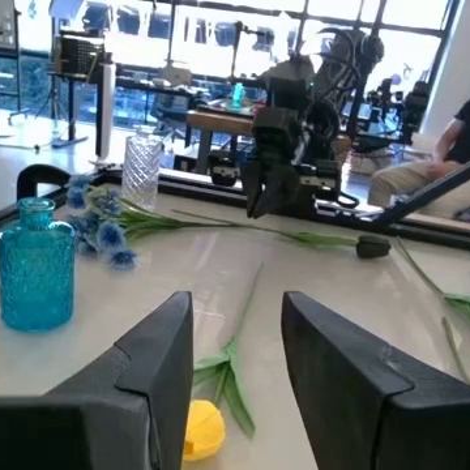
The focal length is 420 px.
Input: Cropping steadily from the right border, which object starts losing pixels first: the long leaf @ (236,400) or the blue vase?
Output: The long leaf
Input: After rotating the image 360 degrees, does the long leaf appear to the left of the blue vase?
Output: No
Input: If objects in the photo were listed from top to bottom, which of the blue vase or the long leaf would come earlier?
Output: The blue vase
